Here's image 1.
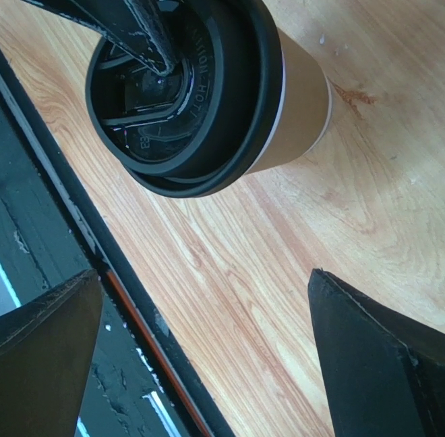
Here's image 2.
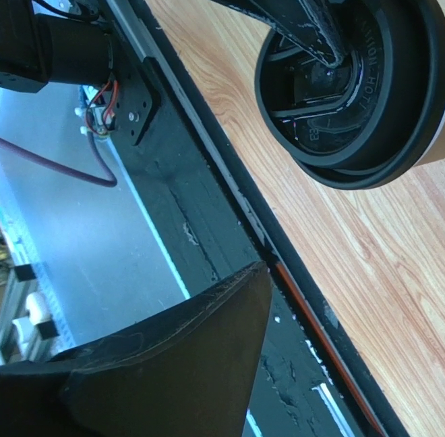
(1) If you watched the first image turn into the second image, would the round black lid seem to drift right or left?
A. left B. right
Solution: B
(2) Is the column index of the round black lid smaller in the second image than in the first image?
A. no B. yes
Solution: A
